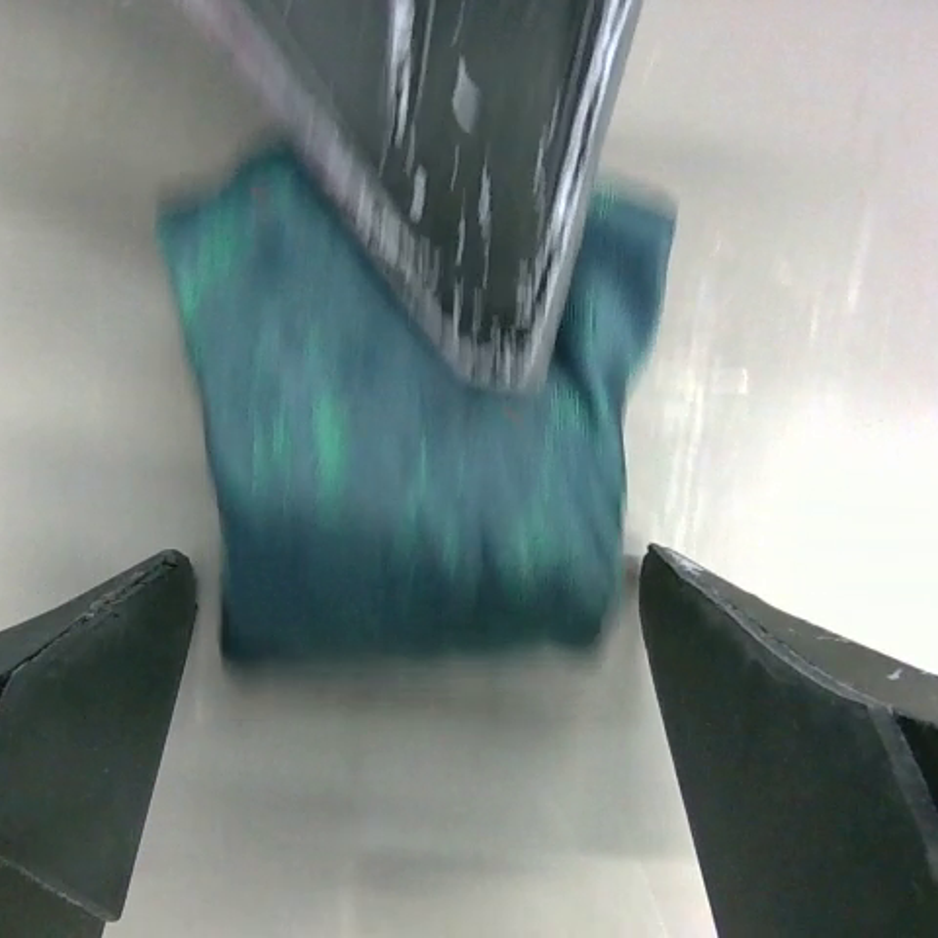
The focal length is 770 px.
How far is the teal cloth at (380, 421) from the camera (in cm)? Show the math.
True size ≈ 6.2 cm
Opposite edges: (202, 399), (621, 452)
Apparent size = sqrt((621 - 202)^2 + (452 - 399)^2) = 422 px
Distance from the camera = focal length * true size / apparent size = 770 * 6.2 / 422 = 11.3 cm
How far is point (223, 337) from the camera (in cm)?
10.5
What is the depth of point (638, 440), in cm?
15.4
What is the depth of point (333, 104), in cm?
9.1
